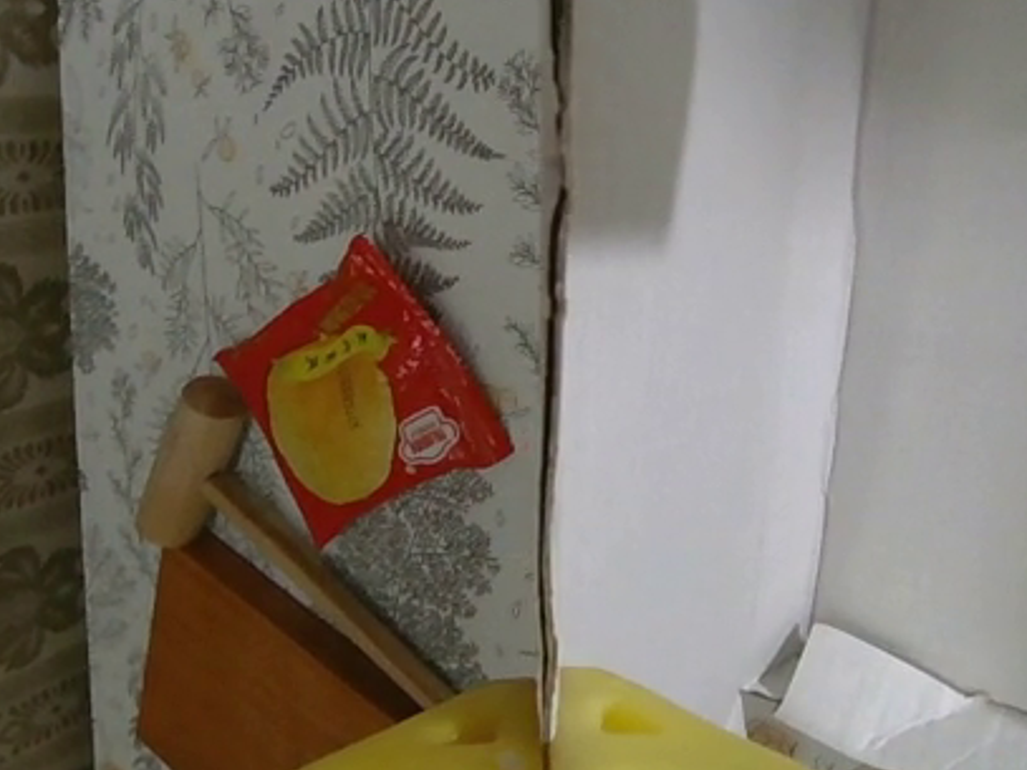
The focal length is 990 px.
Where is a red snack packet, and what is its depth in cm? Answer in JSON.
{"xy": [364, 402], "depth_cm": 33.3}
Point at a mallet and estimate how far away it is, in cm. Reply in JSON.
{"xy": [190, 480], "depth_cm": 38.4}
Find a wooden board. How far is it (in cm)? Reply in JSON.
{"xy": [258, 687], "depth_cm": 39.8}
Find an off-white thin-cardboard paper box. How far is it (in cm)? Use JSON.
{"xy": [947, 278], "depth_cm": 23.1}
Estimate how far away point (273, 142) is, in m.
0.350
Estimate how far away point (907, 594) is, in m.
0.256
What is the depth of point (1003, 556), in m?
0.242
